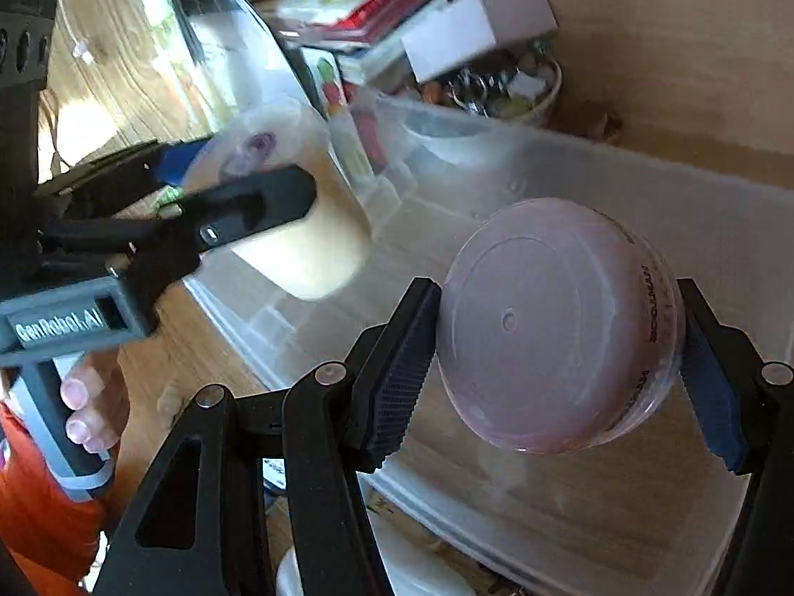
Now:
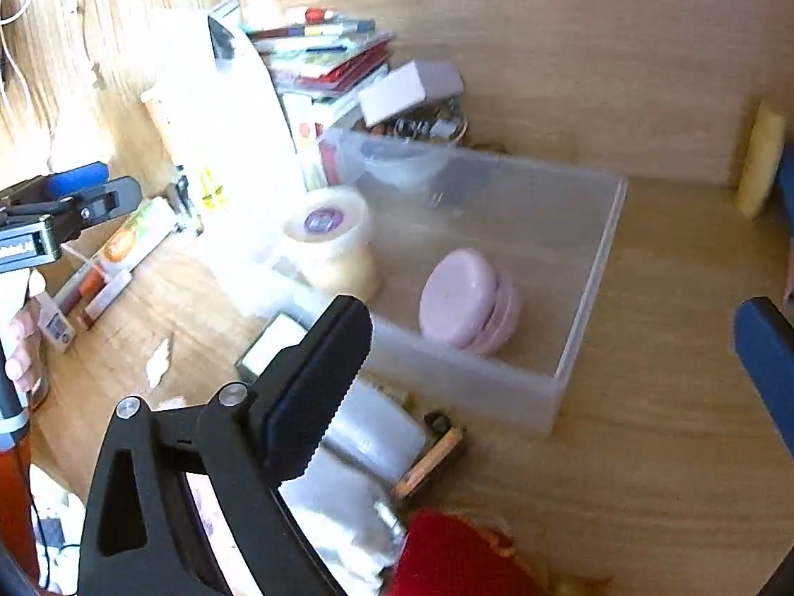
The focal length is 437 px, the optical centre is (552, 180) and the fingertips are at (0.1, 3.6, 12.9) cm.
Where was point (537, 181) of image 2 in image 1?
[683, 190]
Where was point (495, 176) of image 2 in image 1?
[613, 171]
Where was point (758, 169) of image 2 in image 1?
out of view
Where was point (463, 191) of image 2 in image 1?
[562, 182]
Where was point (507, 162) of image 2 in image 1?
[632, 157]
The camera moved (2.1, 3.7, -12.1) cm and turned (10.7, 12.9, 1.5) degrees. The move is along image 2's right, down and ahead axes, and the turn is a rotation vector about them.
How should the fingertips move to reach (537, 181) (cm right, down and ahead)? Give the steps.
Match in image 1: (683, 190)
Lens distortion: small
With the camera's turn undone = (683, 190) rotated by (-10.7, -12.9, -1.5) degrees = (584, 269)
Disparity in y = 269 - 181 = 88 px
Pixels from centre = 269 - 180 = 89 px
Depth = (focal length * move down - pixels from centre * move ahead) / disparity = (437 * 3.7 - 89 * (-12.1)) / 88 = (1616.9 - (-1076.9)) / 88 = 2693.8 / 88 = 30.6 cm
Right of the camera = (x - centre x) * depth / focal length = (537 - 552) * 30.6 / 437 = -1.1 cm
Down from the camera = (y - centre y) * depth / focal length = (181 - 180) * 30.6 / 437 = 0.1 cm
From the fingertips = (right, down, depth) - fingertips = (-1.1, 0.1, 30.6) - (0.1, 3.6, 12.9) = (-1.2, -3.5, 17.7) cm
Is that point where the fingertips would close? no
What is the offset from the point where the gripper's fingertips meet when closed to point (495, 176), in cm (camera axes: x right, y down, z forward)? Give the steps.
Match in image 1: (613, 171)
Lens distortion: small
With the camera's turn undone = (613, 171) rotated by (-10.7, -12.9, -1.5) degrees = (515, 253)
Disparity in y = 253 - 176 = 77 px
Pixels from centre = 253 - 180 = 73 px
Depth = (focal length * move down - pixels from centre * move ahead) / disparity = (437 * 3.7 - 73 * (-12.1)) / 77 = (1616.9 - (-883.3)) / 77 = 2500.2 / 77 = 32.5 cm
Right of the camera = (x - centre x) * depth / focal length = (495 - 552) * 32.5 / 437 = -4.2 cm
Down from the camera = (y - centre y) * depth / focal length = (176 - 180) * 32.5 / 437 = -0.3 cm
From the fingertips = (right, down, depth) - fingertips = (-4.2, -0.3, 32.5) - (0.1, 3.6, 12.9) = (-4.3, -3.9, 19.6) cm
Is that point where the fingertips would close? no
